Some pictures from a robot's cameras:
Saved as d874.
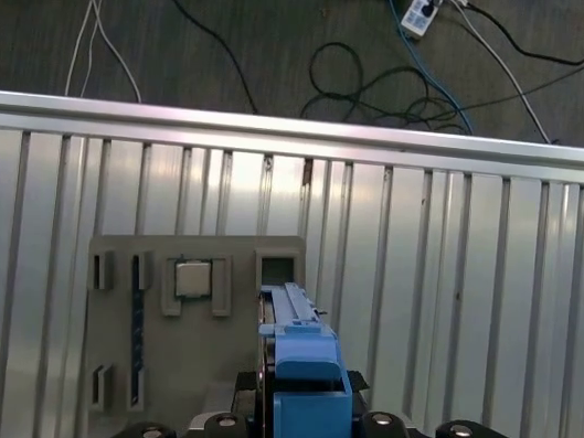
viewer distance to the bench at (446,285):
44.3cm.
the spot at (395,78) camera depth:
131.0cm.
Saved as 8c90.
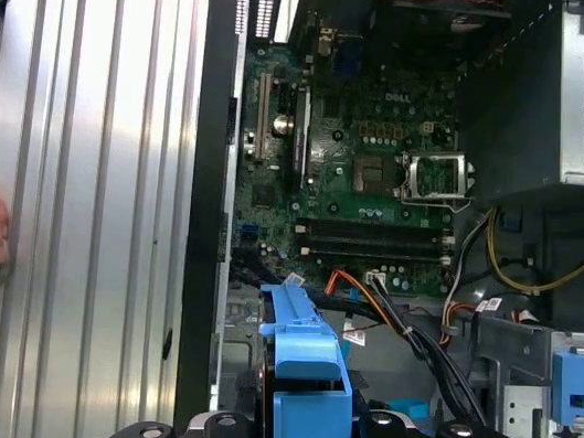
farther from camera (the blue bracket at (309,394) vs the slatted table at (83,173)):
The slatted table.
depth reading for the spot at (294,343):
12.4cm.
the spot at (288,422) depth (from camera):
11.3cm.
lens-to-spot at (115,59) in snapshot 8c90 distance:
44.7cm.
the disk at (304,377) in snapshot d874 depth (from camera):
12.0cm.
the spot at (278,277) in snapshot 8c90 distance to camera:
42.5cm.
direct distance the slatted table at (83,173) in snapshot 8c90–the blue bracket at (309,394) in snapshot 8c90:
39.5cm.
